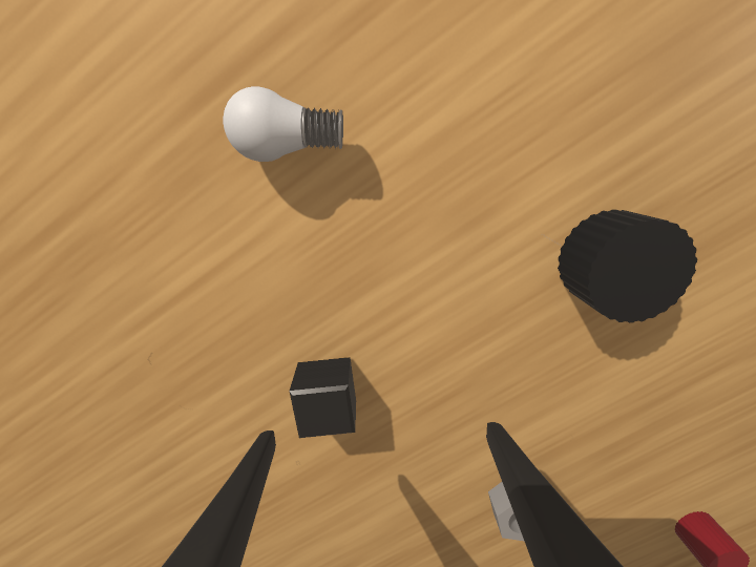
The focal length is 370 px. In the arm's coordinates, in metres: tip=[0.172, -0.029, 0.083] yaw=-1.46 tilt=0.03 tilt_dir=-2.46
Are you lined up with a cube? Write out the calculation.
Cube: pixel (323, 398)
Going straight down, the gripper lands at: (375, 344)
Offset right in the image: about -0.020 m
Offset up in the image: about -0.010 m
Image right, in the arm's axes = (cos(yaw), sin(yaw)) = (cos(-1.46), sin(-1.46)) = (0.111, -0.994)
Image up, in the arm's axes = (-sin(yaw), cos(yaw)) = (0.994, 0.111)
Move = offset right * image right + offset up * image up = -0.020 * (0.111, -0.994) + (-0.010) * (0.994, 0.111) = (-0.012, 0.019) m
Target = tip + move = (0.172, -0.029) + (-0.012, 0.019) = (0.160, -0.010) m
Distance to move = sqrt((-0.012)^2 + 0.019^2) = 0.022 m
Lined up (within 0.02 m)? 0.022 >= 0.02, so no
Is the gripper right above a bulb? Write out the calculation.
Bulb: pixel (277, 125)
Going straight down, the gripper lands at: (375, 344)
Offset right in the image: about -0.027 m
Offset up in the image: about 0.084 m
Image right, in the arm's axes = (cos(yaw), sin(yaw)) = (cos(-1.46), sin(-1.46)) = (0.111, -0.994)
Image up, in the arm's axes = (-sin(yaw), cos(yaw)) = (0.994, 0.111)
Move = offset right * image right + offset up * image up = -0.027 * (0.111, -0.994) + 0.084 * (0.994, 0.111) = (0.080, 0.036) m
Target = tip + move = (0.172, -0.029) + (0.080, 0.036) = (0.252, 0.007) m
Distance to move = sqrt(0.080^2 + 0.036^2) = 0.088 m
Lined up (within 0.02 m)? 0.088 >= 0.02, so no
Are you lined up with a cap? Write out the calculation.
Cap: pixel (627, 264)
Going straight down, the gripper lands at: (375, 344)
Offset right in the image: about 0.085 m
Offset up in the image: about 0.038 m
Image right, in the arm's axes = (cos(yaw), sin(yaw)) = (cos(-1.46), sin(-1.46)) = (0.111, -0.994)
Image up, in the arm's axes = (-sin(yaw), cos(yaw)) = (0.994, 0.111)
Move = offset right * image right + offset up * image up = 0.085 * (0.111, -0.994) + 0.038 * (0.994, 0.111) = (0.047, -0.080) m
Target = tip + move = (0.172, -0.029) + (0.047, -0.080) = (0.219, -0.109) m
Distance to move = sqrt(0.047^2 + (-0.080)^2) = 0.093 m
Lined up (within 0.02 m)? 0.093 >= 0.02, so no
